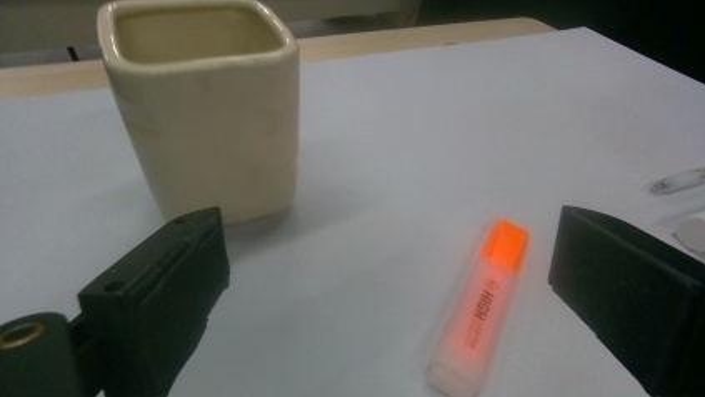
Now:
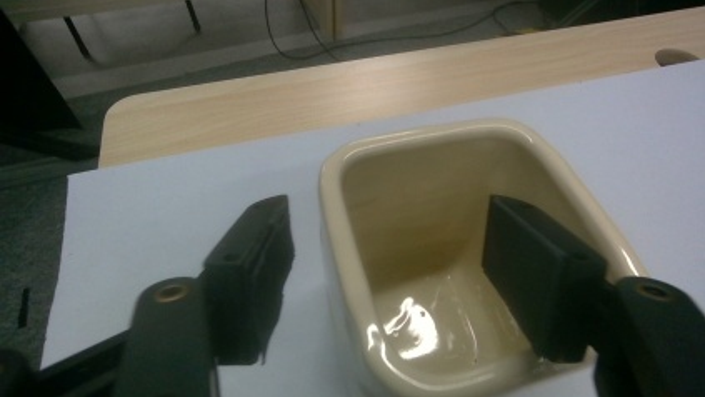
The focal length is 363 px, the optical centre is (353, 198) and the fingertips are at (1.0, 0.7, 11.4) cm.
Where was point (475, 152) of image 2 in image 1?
[231, 24]
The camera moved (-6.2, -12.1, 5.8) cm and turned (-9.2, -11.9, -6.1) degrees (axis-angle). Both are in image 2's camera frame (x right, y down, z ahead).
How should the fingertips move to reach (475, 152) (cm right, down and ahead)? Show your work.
Match in image 1: (231, 24)
Lens distortion: small
With the camera's turn undone = (231, 24) rotated by (9.2, 11.9, 6.1) degrees = (326, -54)
Shift in y = -54 − 152 = -206 px
Pixels from centre = -54 − 198 = -252 px
Depth = (focal length × move down − pixels from centre × move ahead) ÷ shift = (363 × (-12.1) − (-252) × 5.8) ÷ (-206) = (-4392.3 − (-1461.6)) ÷ (-206) = -2930.7 ÷ (-206) = 14.2 cm
Right of the camera = (x − centre x) × depth ÷ focal length = (475 − 353) × 14.2 ÷ 363 = 4.8 cm
Down from the camera = (y − centre y) × depth ÷ focal length = (152 − 198) × 14.2 ÷ 363 = -1.8 cm
Offset = (right, down, depth) − fingertips = (4.8, -1.8, 14.2) − (1.0, 0.7, 11.4) = (3.8, -2.5, 2.8) cm
Between the fingers? no
